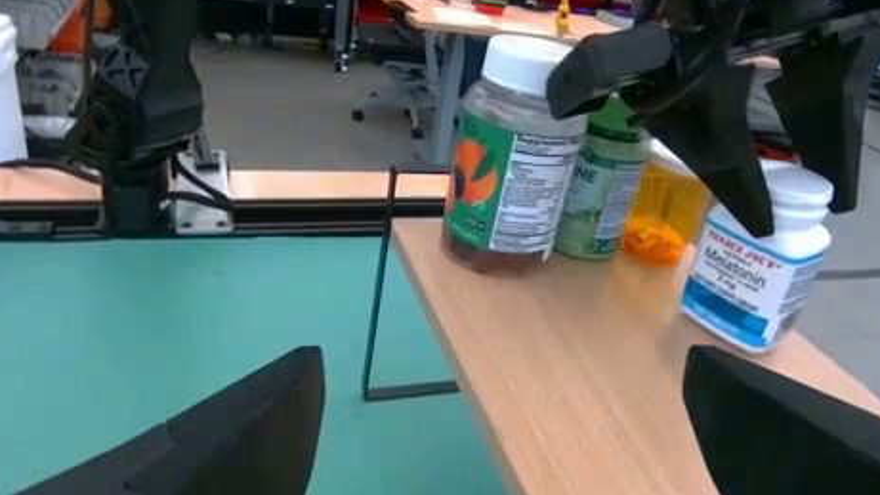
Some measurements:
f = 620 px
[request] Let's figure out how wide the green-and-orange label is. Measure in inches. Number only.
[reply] 2.2
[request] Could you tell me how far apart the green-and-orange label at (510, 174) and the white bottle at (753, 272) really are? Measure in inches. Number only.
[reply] 4.8
